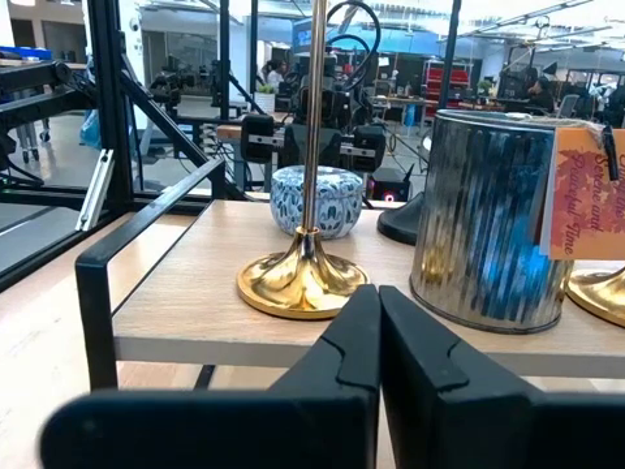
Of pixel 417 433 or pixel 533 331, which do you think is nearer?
pixel 417 433

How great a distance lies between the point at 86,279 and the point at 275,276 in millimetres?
78

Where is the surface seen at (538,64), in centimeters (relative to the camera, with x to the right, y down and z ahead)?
(209.9, -157.7, 376.1)

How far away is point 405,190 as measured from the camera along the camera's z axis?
272.6cm

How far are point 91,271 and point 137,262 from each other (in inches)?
17.42

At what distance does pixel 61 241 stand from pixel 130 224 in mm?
512

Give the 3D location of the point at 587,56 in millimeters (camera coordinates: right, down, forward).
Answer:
(2541, -1639, 3697)

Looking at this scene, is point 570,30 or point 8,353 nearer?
point 8,353

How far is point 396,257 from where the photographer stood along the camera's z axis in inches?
9.94

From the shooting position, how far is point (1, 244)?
61.4 cm

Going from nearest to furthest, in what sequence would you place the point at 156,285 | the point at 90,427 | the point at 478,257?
1. the point at 90,427
2. the point at 478,257
3. the point at 156,285

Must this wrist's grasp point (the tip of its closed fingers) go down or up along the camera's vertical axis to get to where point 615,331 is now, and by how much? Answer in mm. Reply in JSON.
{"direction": "down", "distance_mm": 27}

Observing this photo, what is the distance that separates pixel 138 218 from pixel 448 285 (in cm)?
14.5

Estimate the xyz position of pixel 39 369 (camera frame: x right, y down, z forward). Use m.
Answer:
(-0.227, 0.113, 0.367)

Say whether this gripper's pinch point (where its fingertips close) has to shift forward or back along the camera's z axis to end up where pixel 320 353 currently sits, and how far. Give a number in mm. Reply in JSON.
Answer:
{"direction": "back", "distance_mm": 39}

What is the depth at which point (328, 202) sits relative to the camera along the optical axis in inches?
10.26

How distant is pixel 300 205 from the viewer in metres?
0.26

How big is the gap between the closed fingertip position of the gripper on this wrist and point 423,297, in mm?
103

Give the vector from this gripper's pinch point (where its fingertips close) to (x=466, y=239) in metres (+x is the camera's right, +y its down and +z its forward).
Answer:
(0.049, -0.016, 0.070)

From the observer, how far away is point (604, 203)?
5.91 inches

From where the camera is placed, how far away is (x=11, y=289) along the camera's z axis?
0.50 m

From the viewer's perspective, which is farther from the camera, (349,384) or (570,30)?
(570,30)

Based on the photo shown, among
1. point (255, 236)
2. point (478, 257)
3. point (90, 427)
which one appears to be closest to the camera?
point (90, 427)

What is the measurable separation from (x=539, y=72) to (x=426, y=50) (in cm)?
107.1

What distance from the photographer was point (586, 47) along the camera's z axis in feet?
12.04

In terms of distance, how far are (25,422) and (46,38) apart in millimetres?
5087

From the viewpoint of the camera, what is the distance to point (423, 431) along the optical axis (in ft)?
0.22
